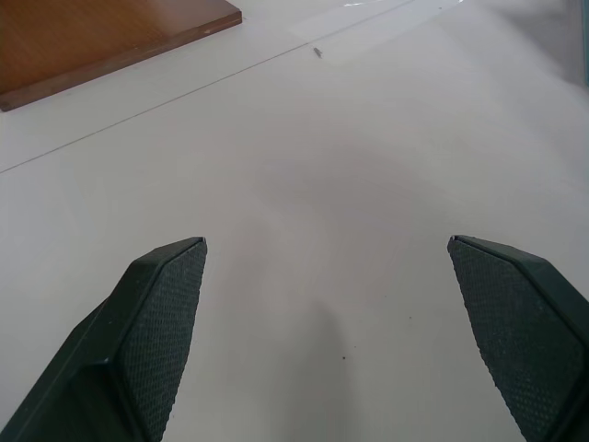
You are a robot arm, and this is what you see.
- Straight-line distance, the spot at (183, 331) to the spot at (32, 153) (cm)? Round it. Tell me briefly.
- ~15 cm
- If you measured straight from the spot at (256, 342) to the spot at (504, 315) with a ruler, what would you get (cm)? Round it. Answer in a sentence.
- It comes to 8 cm.
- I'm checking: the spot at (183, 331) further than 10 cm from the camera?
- No.
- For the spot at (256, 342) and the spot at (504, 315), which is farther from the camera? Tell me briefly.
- the spot at (256, 342)
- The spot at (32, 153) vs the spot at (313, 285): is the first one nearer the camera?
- No.
